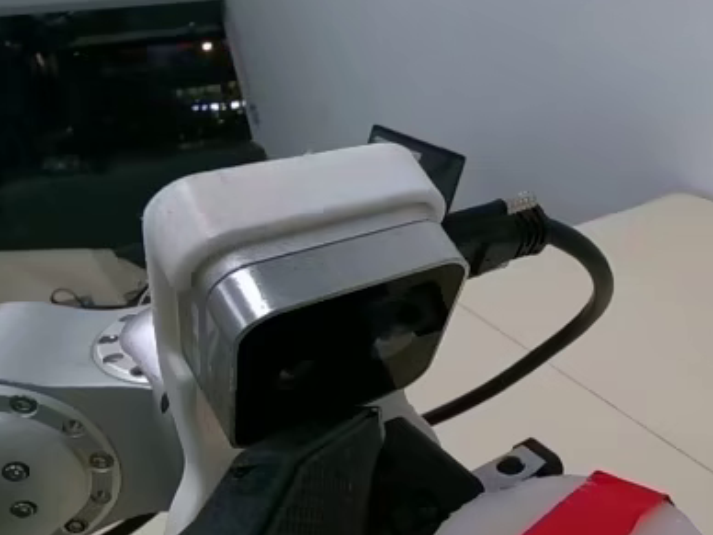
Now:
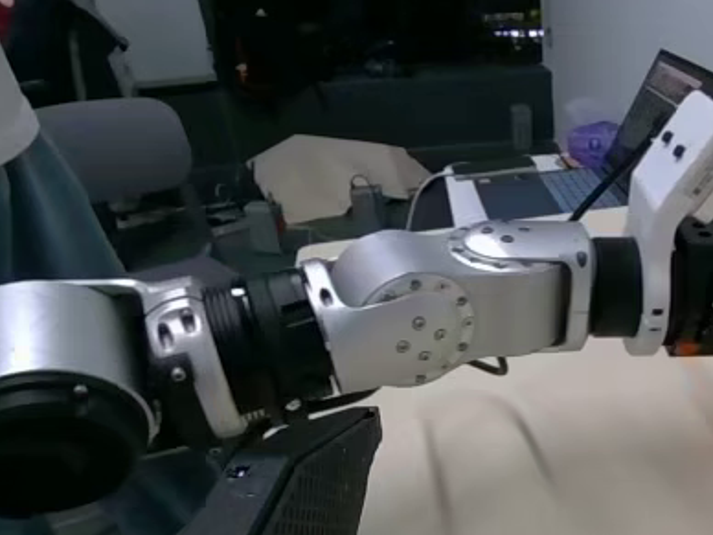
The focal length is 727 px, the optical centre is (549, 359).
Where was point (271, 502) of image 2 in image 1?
on the gripper
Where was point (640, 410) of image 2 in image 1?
hidden
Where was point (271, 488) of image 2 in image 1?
on the gripper
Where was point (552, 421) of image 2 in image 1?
out of view
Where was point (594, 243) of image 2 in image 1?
moved
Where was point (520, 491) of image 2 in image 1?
out of view
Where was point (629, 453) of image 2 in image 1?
out of view
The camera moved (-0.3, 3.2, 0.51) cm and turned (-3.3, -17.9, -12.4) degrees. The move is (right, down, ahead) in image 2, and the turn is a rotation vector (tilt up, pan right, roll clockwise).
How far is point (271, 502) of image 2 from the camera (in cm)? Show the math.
In image 1: it moves with the camera, so can't triangulate
Estimated depth ≈ 7.0 cm
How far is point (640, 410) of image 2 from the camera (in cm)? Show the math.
In image 1: hidden, so can't triangulate
Estimated depth ≈ 44.6 cm
